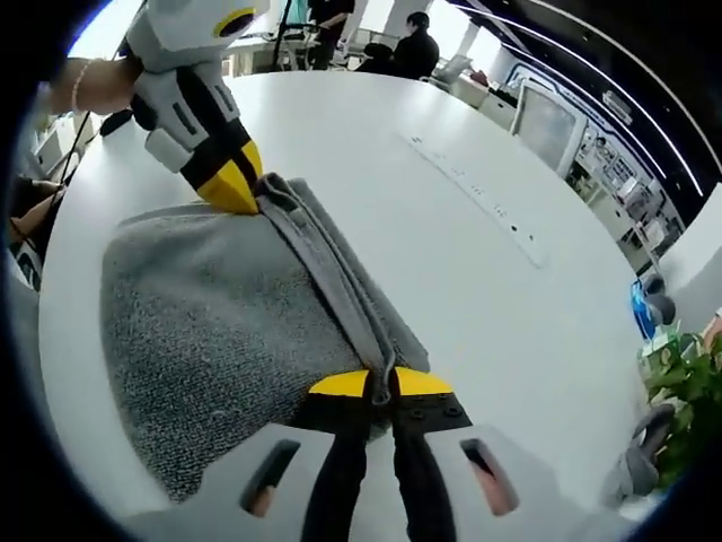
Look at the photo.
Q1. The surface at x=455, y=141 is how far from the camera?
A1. Depth: 0.386 m.

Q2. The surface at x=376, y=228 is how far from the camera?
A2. Depth: 0.198 m.

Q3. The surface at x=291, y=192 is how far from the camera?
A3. Depth: 0.166 m.

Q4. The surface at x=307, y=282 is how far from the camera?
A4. Depth: 0.134 m.

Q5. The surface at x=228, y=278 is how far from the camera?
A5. Depth: 0.118 m.

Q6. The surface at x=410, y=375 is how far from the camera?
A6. Depth: 0.101 m.

